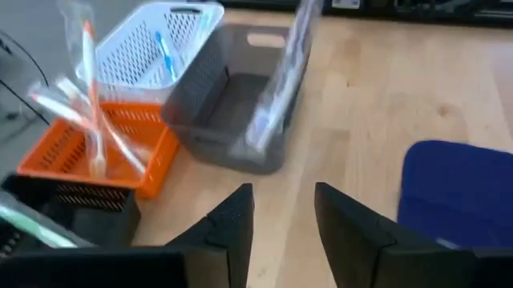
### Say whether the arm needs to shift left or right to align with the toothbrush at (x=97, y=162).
left

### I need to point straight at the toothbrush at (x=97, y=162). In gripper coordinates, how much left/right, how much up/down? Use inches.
7.9 in left, 2.6 in down

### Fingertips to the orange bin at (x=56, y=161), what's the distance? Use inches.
12.9 in

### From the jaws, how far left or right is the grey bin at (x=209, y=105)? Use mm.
82 mm left

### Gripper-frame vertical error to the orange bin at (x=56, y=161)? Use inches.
2.7 in down

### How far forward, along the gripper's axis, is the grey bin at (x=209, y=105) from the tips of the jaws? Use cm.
27.9 cm

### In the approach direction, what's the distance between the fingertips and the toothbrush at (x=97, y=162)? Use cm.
18.3 cm

